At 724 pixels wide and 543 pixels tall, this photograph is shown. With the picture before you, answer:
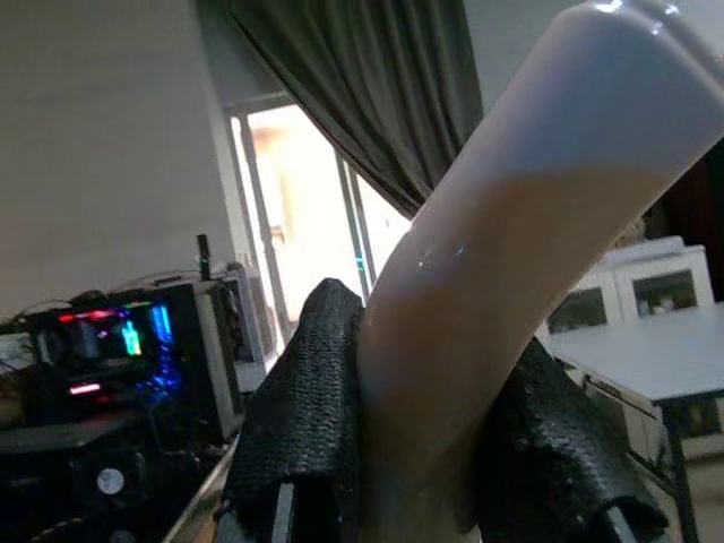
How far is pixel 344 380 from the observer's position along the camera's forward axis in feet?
0.209

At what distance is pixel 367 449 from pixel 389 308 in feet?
0.068

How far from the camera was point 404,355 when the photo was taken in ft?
0.203

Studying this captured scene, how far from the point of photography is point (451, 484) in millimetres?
67

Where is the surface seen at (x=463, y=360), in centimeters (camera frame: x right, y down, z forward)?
(1.3, 1.3, 6.0)

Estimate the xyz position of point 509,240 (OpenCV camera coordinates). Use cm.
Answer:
(1.9, -0.3, 5.8)

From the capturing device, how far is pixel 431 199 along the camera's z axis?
6.7cm

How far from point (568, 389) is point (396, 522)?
3.2cm

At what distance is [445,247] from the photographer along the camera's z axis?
6.0 centimetres

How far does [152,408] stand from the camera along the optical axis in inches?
39.76

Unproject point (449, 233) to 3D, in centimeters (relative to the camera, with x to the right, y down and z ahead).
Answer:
(1.1, -0.4, 6.0)

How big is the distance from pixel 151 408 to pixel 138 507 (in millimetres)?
215

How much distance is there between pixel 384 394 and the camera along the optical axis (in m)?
0.064

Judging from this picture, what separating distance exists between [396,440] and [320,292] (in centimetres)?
2.9

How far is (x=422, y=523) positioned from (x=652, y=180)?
0.195 ft

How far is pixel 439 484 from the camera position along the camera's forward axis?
0.219ft

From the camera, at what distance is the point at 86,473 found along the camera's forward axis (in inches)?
34.38
